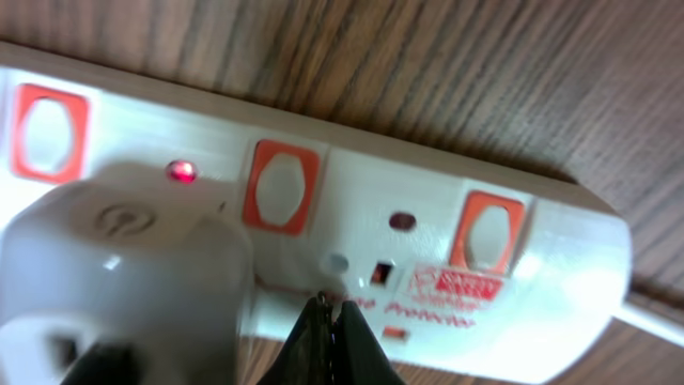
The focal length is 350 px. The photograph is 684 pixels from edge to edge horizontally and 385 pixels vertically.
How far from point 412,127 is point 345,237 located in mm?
38

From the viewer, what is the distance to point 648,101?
0.096 metres

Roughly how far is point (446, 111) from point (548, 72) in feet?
0.093

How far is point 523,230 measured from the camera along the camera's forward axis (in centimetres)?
9.0

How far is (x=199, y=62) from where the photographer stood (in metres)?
0.093

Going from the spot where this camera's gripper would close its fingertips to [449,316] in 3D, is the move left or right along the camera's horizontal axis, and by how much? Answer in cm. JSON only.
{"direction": "right", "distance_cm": 3.3}

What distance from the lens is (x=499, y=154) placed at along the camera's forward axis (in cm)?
10.4

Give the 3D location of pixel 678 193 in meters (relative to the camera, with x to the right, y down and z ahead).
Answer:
(0.108, 0.001, 0.109)

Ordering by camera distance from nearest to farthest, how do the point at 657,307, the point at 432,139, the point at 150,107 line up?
the point at 150,107, the point at 432,139, the point at 657,307

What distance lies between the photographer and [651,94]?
0.312 feet

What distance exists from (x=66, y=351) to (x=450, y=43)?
4.17 inches

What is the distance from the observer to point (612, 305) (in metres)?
0.098

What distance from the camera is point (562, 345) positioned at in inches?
4.21

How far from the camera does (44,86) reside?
77mm

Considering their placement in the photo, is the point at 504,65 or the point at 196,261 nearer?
the point at 196,261

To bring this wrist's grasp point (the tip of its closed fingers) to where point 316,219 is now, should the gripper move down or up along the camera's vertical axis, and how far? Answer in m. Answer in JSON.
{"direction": "up", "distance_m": 0.028}

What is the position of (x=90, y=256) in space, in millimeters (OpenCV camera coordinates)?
(-40, 10, 55)

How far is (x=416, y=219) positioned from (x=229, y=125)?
2.01 inches

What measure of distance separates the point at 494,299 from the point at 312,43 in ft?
0.283

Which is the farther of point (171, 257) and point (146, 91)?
point (146, 91)

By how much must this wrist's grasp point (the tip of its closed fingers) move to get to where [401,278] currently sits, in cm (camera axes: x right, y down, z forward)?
(1.7, -1.1, 0.0)

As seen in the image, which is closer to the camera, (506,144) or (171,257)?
(171,257)

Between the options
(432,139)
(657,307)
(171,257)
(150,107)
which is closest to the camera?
(171,257)

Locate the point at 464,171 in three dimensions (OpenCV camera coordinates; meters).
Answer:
(0.033, -0.005, 0.091)

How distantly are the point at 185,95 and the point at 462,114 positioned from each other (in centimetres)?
7.5

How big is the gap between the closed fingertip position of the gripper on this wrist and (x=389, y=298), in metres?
0.015

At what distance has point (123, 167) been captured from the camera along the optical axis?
0.081 meters
